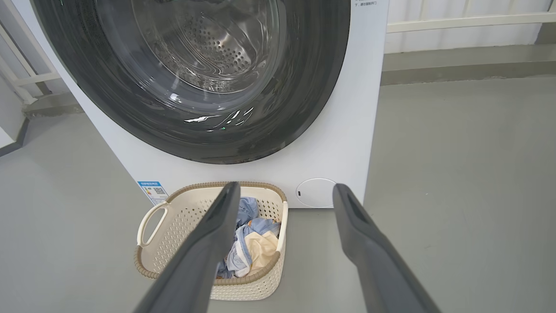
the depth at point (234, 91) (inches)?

~16.5 in

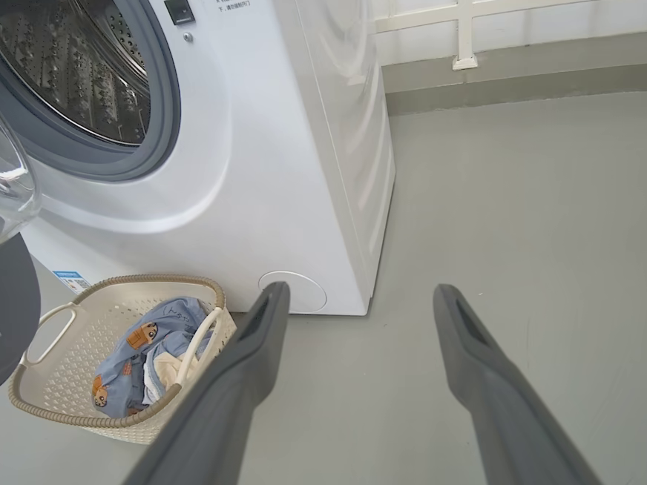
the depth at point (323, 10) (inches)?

~15.2 in

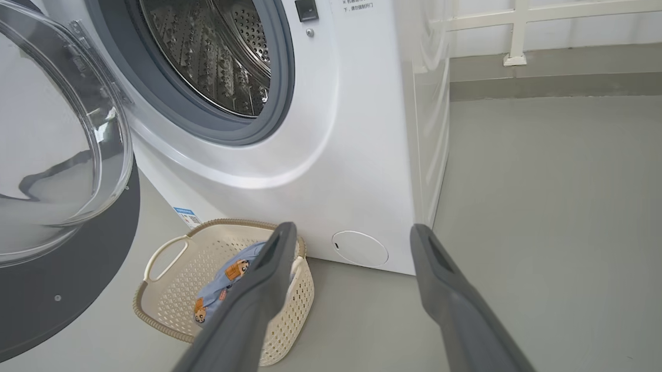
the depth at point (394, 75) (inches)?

~11.4 in

